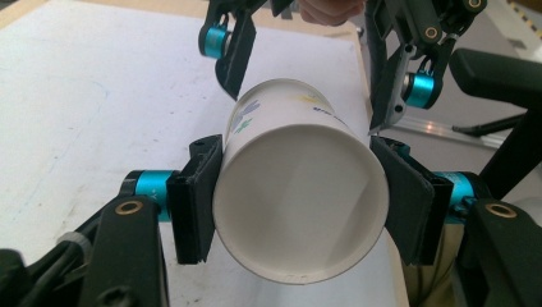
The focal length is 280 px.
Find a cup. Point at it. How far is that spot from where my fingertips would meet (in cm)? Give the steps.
Where the fingertips would meet: at (294, 171), depth ≈ 11.4 cm
Cup: at (299, 202), depth ≈ 8.2 cm
Forward = object depth - fingertip depth = 8.2 - 11.4 = -3.2 cm
Right of the fingertips ≈ -0.1 cm
Down from the fingertips ≈ 0.7 cm
Total distance = √(forward² + right² + down²) = √((-3.2)² + (-0.1)² + 0.7²) = 3.3 cm
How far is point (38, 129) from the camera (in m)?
0.28
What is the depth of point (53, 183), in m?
0.24
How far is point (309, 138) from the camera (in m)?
0.08
